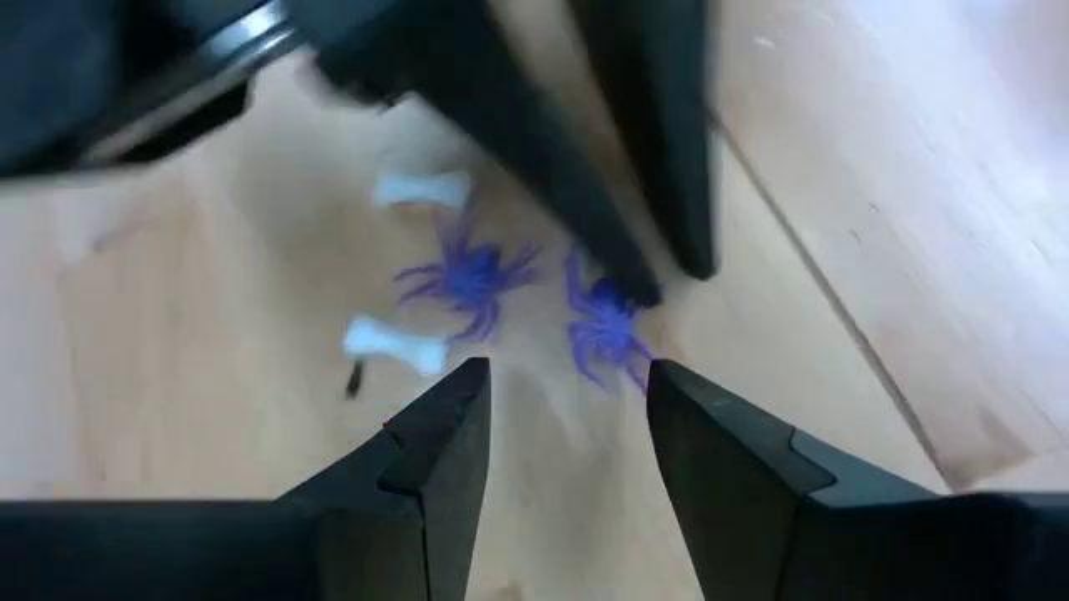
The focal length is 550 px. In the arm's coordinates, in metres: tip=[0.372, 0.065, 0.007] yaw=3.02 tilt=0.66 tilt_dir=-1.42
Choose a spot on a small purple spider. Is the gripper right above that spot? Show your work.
Small purple spider: pixel (603, 339)
Going straight down, the gripper lands at: (588, 394)
Error right in the picture ~ 0.005 m
Error up in the picture ~ 0.013 m
Picture right, in the arm's axes = (cos(yaw), sin(yaw)) = (cos(3.02), sin(3.02)) = (-0.993, 0.121)
Picture up, in the arm's axes = (-sin(yaw), cos(yaw)) = (-0.121, -0.993)
Move = error right * picture right + error up * picture up = 0.005 * (-0.993, 0.121) + 0.013 * (-0.121, -0.993) = (-0.007, -0.012) m
Goal = tip + move = (0.372, 0.065) + (-0.007, -0.012) = (0.365, 0.053) m
Distance to move = sqrt((-0.007)**2 + (-0.012)**2) = 0.014 m
Lined up (within 0.02 m)? 0.014 < 0.02, so yes
